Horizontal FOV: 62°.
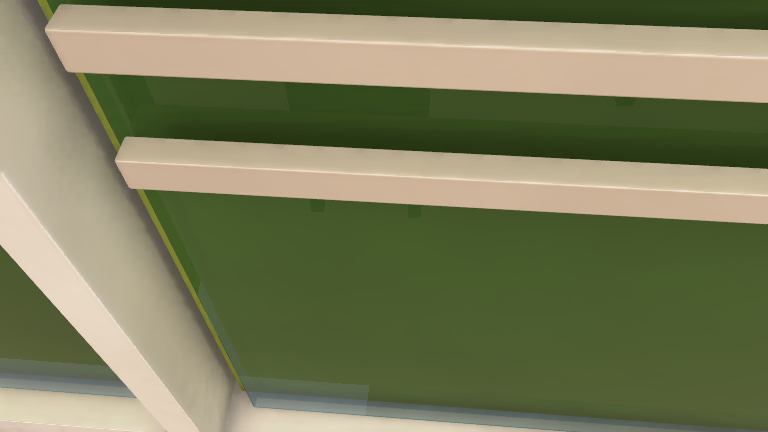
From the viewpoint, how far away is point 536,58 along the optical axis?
29.7cm

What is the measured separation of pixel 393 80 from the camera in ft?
1.03

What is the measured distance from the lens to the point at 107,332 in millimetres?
501

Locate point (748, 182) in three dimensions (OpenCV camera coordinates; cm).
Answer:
(20.7, -1.9, 36.5)

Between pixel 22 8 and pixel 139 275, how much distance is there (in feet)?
0.76

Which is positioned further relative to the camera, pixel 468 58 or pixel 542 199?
pixel 542 199

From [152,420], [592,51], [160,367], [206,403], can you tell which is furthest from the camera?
[152,420]

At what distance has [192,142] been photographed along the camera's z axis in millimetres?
392

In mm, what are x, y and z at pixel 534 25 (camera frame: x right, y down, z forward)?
(71, -90, 302)

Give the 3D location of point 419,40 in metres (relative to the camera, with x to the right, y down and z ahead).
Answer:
(0.016, -0.081, 0.297)

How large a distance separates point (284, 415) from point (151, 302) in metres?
0.30

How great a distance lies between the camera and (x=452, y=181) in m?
0.37

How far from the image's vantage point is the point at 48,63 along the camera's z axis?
0.38m

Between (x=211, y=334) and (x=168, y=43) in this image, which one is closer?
(x=168, y=43)

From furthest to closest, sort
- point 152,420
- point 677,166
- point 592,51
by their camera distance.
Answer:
point 152,420, point 677,166, point 592,51

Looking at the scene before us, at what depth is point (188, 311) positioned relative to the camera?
24.99 inches

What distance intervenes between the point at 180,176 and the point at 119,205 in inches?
4.58

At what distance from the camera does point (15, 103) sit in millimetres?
353

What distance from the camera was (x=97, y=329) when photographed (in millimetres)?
498

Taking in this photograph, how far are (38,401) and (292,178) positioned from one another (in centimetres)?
61.8

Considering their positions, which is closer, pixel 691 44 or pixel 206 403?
pixel 691 44

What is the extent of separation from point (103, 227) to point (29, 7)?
158 mm

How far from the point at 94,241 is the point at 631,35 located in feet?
1.19
